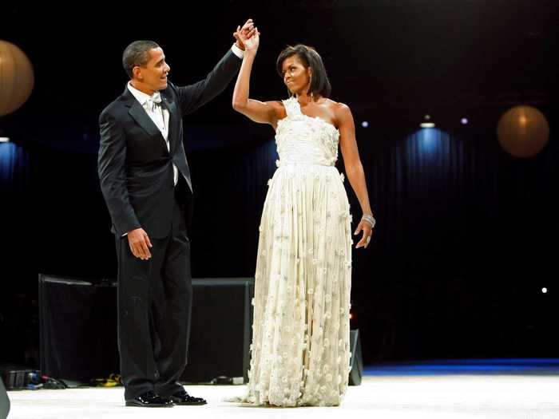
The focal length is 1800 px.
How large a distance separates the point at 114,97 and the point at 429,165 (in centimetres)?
578

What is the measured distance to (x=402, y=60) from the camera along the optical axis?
20017 millimetres

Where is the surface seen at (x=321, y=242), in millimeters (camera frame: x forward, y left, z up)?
(6958, -162, -127)

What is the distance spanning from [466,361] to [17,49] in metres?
8.56

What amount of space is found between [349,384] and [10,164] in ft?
40.1

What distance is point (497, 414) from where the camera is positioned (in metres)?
6.10

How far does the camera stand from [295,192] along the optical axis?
6.97 m

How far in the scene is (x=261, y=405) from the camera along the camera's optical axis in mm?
6940

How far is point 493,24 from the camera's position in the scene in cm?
1902

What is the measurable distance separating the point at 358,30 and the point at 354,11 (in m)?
0.57

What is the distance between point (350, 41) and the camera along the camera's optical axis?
19365 millimetres

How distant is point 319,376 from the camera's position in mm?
6840

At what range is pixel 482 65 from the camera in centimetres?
2052

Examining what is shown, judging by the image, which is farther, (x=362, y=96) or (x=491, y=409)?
(x=362, y=96)

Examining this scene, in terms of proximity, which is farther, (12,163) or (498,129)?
(12,163)

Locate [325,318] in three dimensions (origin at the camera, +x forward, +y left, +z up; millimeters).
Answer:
(6944, -177, -419)

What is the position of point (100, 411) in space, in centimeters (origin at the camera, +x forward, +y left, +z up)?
(653, 65, -73)

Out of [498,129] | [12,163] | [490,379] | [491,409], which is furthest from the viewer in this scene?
[12,163]

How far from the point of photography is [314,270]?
696 cm

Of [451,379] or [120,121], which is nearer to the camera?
[120,121]

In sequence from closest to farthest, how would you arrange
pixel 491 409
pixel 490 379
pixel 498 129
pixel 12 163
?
1. pixel 491 409
2. pixel 490 379
3. pixel 498 129
4. pixel 12 163

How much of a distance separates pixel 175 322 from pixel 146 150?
2.25ft

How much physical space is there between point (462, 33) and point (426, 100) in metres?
2.04
